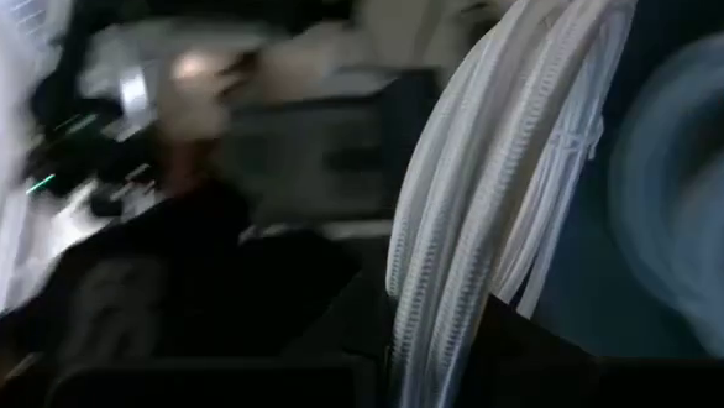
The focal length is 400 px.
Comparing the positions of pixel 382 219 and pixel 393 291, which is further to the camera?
pixel 382 219

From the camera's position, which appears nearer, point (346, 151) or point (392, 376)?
point (392, 376)

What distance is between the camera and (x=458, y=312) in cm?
7.0

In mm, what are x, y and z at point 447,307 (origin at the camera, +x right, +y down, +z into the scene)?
(16, 19, 74)

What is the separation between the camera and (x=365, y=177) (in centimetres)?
156.3

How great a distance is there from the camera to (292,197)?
1496 mm

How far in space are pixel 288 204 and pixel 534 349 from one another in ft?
4.815

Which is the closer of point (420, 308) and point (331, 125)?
point (420, 308)

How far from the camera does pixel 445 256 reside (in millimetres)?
71

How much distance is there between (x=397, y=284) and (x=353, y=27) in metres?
0.794

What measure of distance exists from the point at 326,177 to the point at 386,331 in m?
1.469

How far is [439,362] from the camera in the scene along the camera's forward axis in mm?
70

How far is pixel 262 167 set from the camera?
4.782 ft

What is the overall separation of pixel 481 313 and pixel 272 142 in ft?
4.752

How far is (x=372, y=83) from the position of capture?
1524 mm

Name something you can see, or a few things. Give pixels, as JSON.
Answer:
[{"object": "white cable", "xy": [430, 314]}]

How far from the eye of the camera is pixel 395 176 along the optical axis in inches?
56.43

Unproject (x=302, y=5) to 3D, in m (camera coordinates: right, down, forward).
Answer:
(-0.111, -0.369, 0.740)
